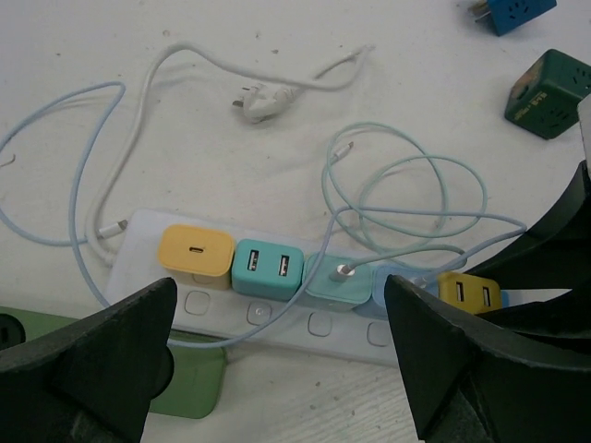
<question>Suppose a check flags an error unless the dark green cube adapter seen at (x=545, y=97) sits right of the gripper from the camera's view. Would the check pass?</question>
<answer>yes</answer>
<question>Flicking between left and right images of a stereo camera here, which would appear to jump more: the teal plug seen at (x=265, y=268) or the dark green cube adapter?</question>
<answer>the teal plug</answer>
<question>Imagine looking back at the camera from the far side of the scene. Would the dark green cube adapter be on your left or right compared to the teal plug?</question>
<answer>left</answer>
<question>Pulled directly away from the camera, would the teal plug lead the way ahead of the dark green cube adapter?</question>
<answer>no</answer>
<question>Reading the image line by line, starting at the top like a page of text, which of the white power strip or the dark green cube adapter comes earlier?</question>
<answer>the dark green cube adapter</answer>
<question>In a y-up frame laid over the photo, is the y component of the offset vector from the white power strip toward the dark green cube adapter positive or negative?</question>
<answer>positive</answer>
